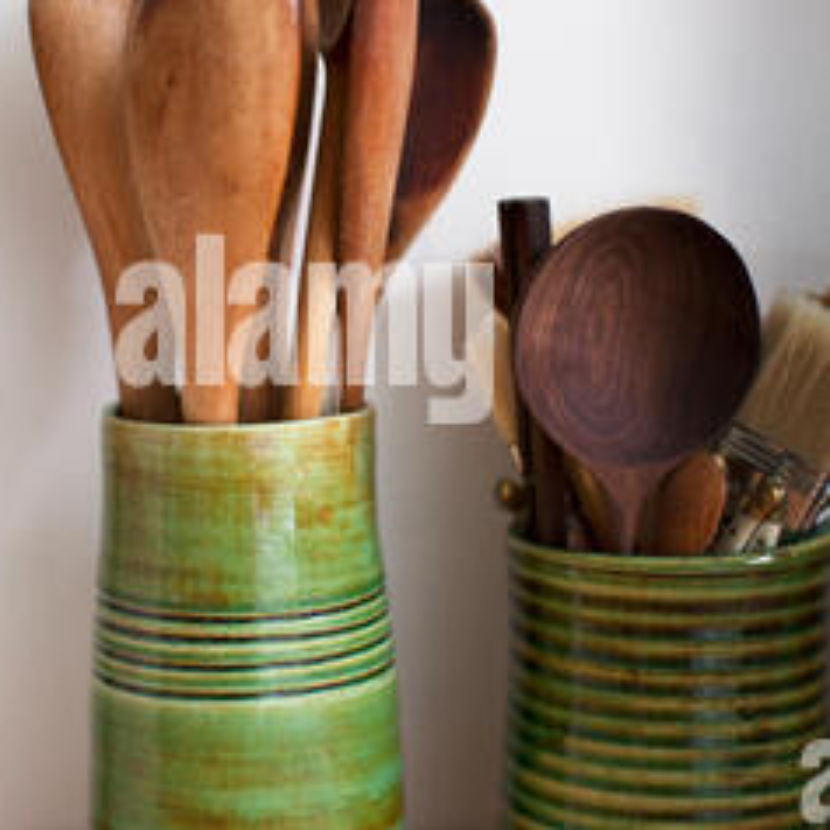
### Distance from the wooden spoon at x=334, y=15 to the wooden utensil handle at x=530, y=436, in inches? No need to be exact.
6 in

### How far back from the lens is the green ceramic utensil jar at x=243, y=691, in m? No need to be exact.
0.78 m

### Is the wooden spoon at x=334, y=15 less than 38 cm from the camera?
nope

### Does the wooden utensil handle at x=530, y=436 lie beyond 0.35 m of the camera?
yep

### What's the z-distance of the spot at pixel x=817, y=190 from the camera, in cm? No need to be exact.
90 cm

